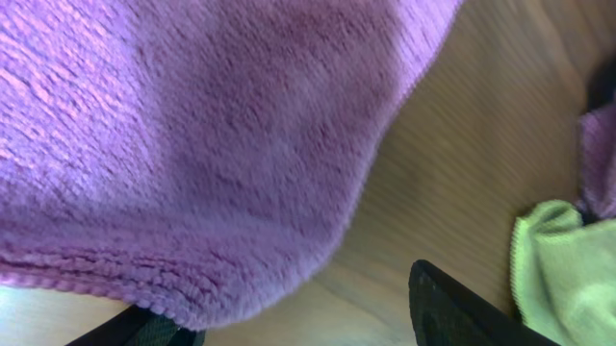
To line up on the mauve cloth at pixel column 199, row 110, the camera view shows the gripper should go up.
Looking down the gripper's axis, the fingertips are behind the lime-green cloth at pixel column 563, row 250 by 8.3cm.
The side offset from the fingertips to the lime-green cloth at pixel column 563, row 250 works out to 15.9cm right.
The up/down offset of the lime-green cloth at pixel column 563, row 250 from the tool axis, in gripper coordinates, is 5.2cm down.
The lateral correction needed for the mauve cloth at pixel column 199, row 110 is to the left.
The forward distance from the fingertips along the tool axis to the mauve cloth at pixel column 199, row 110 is 2.6cm.
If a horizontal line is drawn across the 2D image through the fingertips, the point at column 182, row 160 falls above it.
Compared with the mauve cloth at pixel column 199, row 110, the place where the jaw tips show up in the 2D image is lower.
